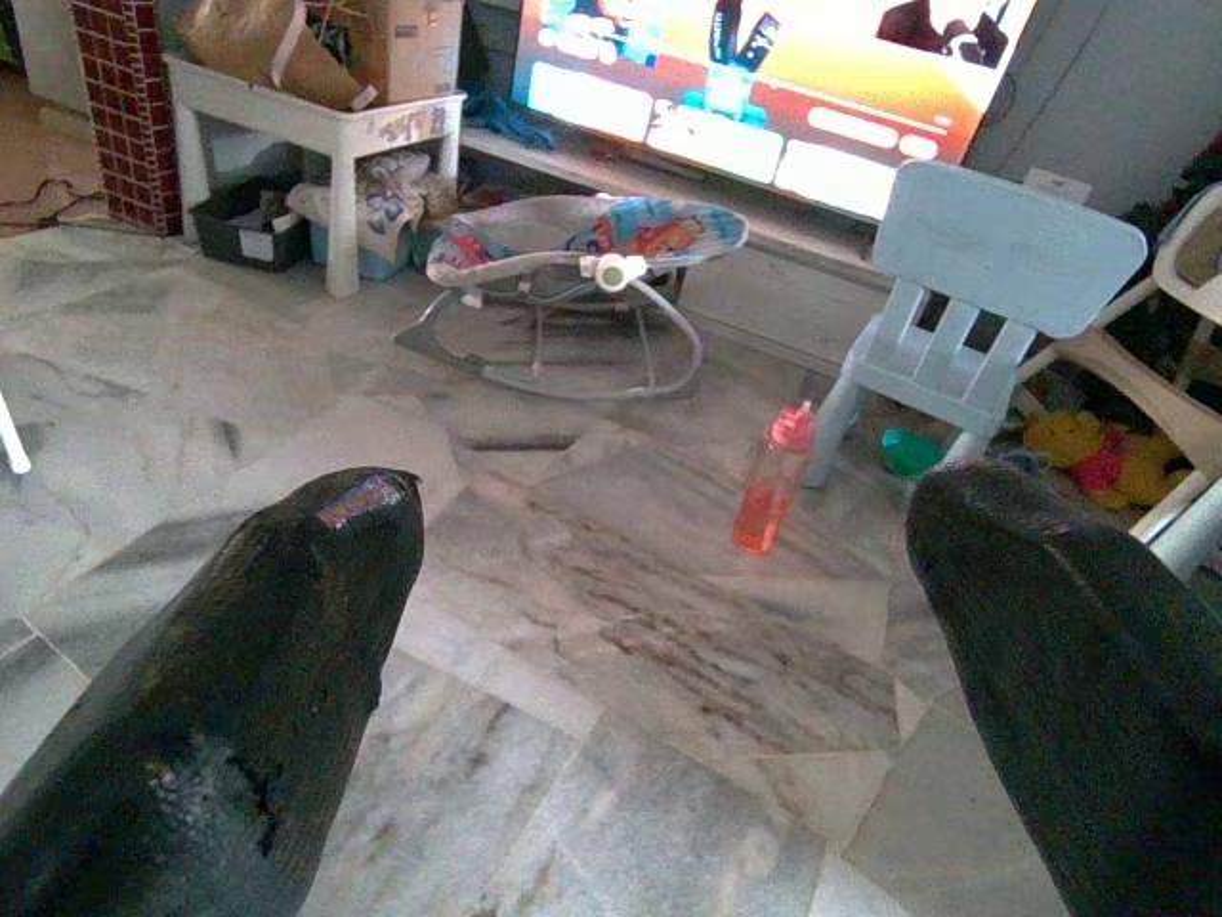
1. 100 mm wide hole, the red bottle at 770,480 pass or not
Yes.
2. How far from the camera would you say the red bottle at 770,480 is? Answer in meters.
The red bottle at 770,480 sits 1.245 m from the camera.
